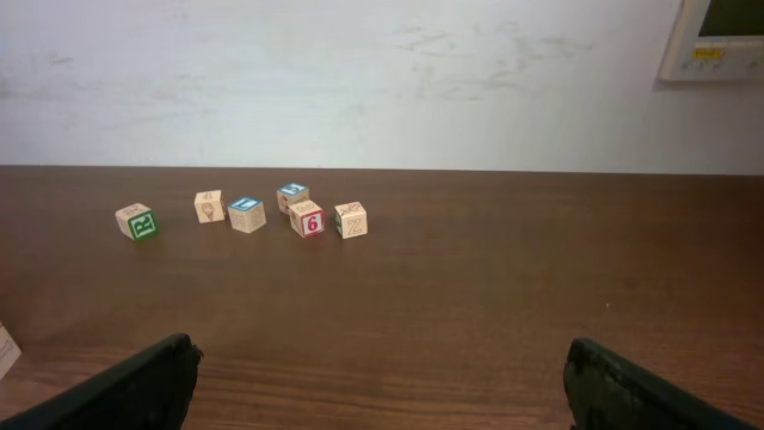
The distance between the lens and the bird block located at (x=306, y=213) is 17.6 inches.
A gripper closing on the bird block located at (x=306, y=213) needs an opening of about 1.6 inches.
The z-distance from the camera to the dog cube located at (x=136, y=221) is 17.7 inches.
